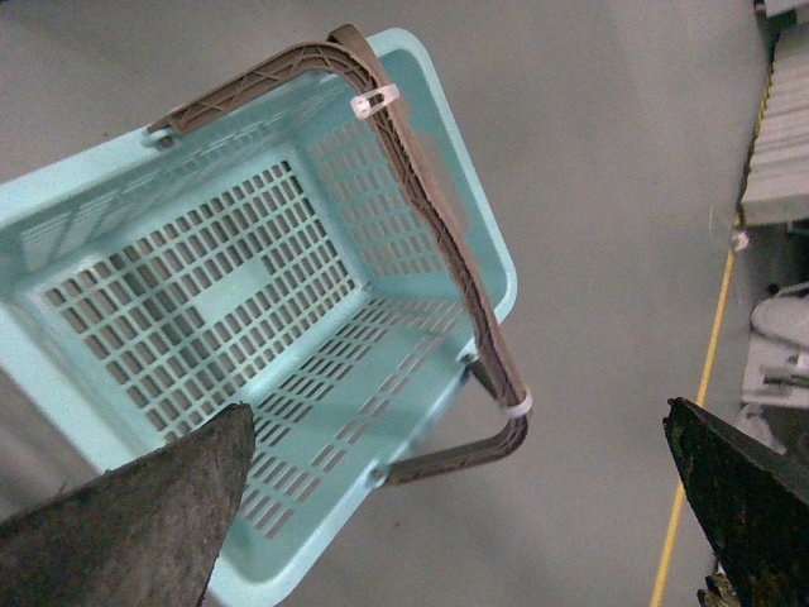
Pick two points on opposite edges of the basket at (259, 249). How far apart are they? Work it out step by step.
Real span ≈ 28.7 cm
Edge pixels: (170, 115), (355, 507)
Apparent span = √((355 - 170)² + (507 - 115)²) = 433 px
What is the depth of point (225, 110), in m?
0.26
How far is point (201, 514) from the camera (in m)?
0.08
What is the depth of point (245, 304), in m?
0.53
